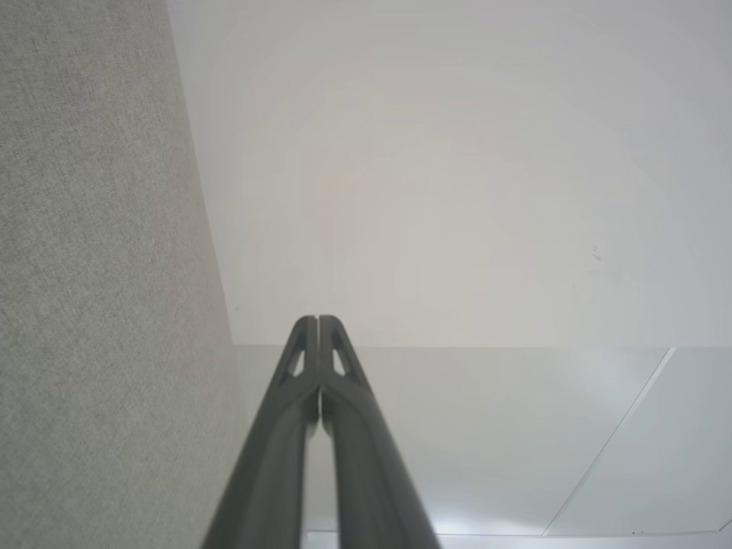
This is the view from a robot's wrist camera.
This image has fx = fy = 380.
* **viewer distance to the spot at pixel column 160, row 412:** 262 mm.
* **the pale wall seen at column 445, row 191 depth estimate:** 573 mm.
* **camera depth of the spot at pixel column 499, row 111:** 514 mm.
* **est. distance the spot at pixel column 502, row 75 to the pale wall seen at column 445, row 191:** 167 mm.
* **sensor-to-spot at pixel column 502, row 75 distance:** 488 mm.
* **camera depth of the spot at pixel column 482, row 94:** 502 mm.
